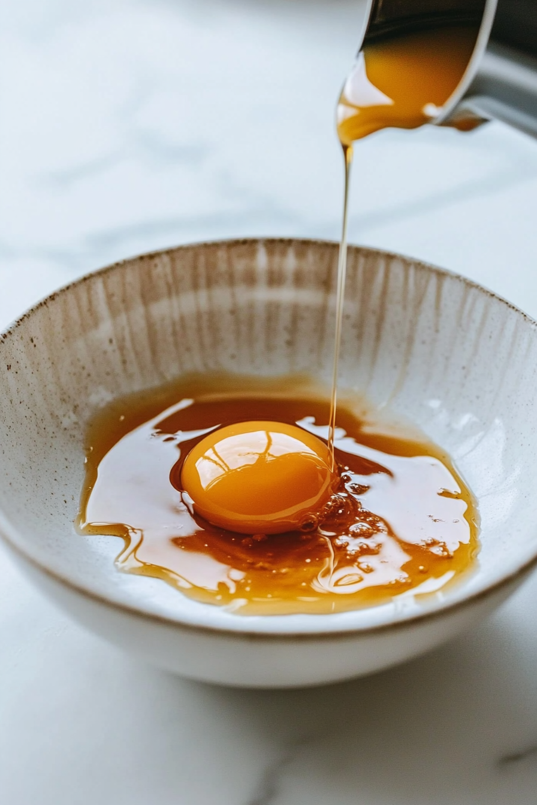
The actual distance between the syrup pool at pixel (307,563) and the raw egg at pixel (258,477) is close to 2.8 cm.
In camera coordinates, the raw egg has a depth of 36.5 cm.
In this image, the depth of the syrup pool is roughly 35.2 cm.
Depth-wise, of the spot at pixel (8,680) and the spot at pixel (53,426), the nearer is the spot at pixel (8,680).
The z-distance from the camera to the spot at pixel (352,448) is 39.4 cm.
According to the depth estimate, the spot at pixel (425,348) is 41.3 cm from the camera.
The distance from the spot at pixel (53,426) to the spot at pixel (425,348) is 11.5 cm.
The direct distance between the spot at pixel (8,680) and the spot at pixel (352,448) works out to 12.3 cm.
